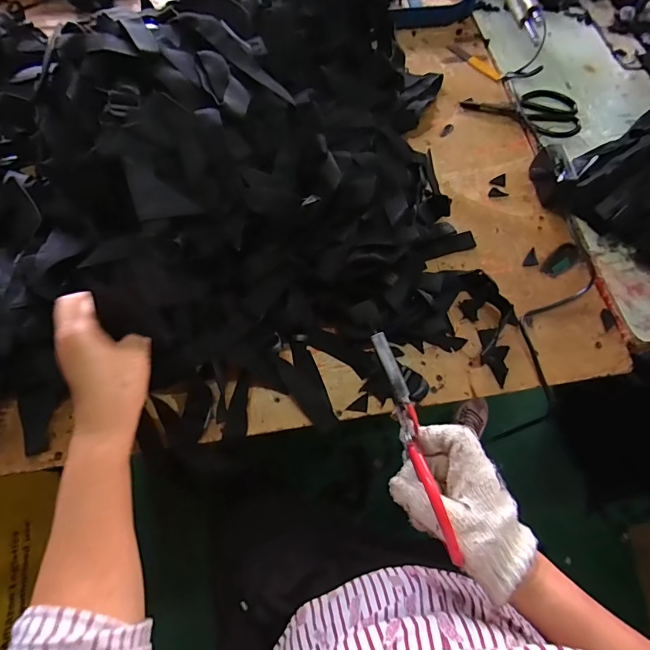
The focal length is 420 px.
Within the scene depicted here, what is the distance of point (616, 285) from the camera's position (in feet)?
1.72

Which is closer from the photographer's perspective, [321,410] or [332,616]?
[332,616]

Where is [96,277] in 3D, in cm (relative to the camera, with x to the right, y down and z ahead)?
(-23.6, -4.9, 43.3)

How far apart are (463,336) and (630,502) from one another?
3.146ft

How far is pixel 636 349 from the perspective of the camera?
0.50 m

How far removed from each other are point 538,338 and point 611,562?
3.290 feet

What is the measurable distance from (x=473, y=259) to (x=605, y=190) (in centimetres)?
18.1

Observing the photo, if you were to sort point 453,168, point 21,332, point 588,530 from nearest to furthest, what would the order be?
1. point 21,332
2. point 453,168
3. point 588,530

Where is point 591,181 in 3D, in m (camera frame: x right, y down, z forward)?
(0.342, -0.184, 0.537)

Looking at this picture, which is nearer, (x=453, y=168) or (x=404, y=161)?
(x=404, y=161)

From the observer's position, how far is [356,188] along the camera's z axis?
1.506 feet

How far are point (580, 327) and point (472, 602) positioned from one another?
343 mm

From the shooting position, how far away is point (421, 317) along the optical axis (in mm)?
508

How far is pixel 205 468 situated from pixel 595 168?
2.091 feet

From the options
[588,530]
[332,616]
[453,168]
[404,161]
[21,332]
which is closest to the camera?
[332,616]

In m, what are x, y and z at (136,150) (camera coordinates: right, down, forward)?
(-0.186, -0.172, 0.413)

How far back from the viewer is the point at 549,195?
1.845 feet

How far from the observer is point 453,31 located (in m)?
0.70

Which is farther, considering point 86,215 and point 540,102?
point 540,102

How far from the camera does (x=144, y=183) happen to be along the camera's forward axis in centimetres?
41.1

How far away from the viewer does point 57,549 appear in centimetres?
29.5

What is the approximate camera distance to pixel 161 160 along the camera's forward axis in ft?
1.38

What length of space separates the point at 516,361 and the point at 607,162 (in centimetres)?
30.3
